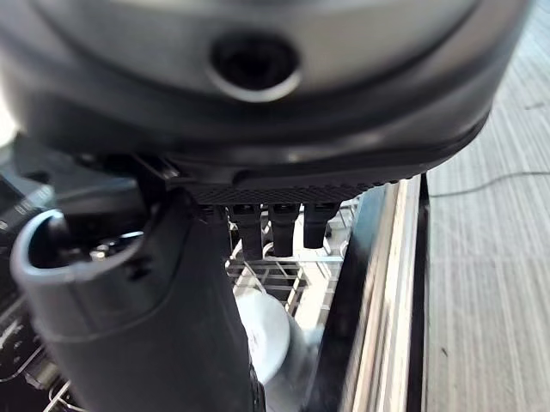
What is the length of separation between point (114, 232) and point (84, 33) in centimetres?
3.5

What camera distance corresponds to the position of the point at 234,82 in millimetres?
46

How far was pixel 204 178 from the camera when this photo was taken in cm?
5.9

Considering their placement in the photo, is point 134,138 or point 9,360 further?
point 9,360

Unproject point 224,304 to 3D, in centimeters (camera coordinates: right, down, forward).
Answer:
(-1.3, 2.4, 7.0)

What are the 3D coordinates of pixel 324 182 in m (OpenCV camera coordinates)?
(0.013, -0.009, 0.067)

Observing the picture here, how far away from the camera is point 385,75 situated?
45 millimetres

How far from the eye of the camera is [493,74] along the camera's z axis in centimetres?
4.9

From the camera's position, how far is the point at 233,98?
0.05m

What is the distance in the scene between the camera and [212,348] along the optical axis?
0.07 meters

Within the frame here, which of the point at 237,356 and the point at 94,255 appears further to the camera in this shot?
the point at 237,356

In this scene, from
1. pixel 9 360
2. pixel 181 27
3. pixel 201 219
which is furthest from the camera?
pixel 9 360

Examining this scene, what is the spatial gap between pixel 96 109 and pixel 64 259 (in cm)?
3.0

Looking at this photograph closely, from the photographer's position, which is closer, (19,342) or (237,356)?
(237,356)

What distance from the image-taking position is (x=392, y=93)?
0.05 metres

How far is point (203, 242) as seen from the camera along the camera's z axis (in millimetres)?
64

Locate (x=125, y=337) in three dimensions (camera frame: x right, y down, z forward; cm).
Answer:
(-2.9, 2.4, 5.1)

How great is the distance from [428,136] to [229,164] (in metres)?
0.04

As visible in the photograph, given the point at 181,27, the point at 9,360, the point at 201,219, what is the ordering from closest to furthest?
the point at 181,27 → the point at 201,219 → the point at 9,360

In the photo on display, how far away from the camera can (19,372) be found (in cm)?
27.5

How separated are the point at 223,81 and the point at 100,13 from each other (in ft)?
0.06

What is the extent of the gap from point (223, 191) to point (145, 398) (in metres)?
0.05
